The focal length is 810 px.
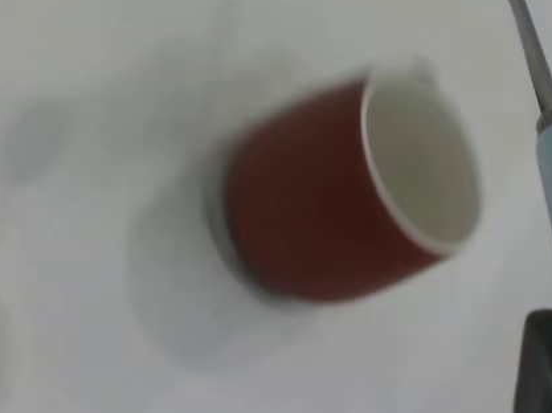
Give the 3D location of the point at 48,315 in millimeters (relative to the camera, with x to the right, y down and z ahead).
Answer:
(-84, 40, 305)

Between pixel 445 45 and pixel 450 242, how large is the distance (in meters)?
0.262

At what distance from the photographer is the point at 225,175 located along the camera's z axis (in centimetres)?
37.8

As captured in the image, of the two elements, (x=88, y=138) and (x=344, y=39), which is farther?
(x=344, y=39)

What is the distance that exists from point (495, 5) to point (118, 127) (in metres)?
0.390

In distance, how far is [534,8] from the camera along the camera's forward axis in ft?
2.212

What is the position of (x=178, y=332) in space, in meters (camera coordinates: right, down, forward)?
(-0.041, 0.053, 0.343)

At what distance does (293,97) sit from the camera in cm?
43.3

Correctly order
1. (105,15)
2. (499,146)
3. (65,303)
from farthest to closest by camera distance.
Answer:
1. (499,146)
2. (105,15)
3. (65,303)

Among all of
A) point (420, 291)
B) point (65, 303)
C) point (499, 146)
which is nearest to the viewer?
point (65, 303)

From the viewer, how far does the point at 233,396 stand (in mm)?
354

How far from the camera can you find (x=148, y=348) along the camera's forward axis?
0.331m

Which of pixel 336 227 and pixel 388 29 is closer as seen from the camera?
pixel 336 227

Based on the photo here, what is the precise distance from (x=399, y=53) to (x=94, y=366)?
0.973 feet

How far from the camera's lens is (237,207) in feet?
1.176

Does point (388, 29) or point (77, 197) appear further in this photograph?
point (388, 29)

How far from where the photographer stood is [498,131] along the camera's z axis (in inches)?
22.67

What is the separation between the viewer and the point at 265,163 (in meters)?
0.341

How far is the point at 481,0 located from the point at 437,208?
1.049ft

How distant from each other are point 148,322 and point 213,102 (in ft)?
0.377

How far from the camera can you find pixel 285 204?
13.16 inches

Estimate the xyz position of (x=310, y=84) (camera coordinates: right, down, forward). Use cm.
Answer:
(1.9, -6.8, 44.6)

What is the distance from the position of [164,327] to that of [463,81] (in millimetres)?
317
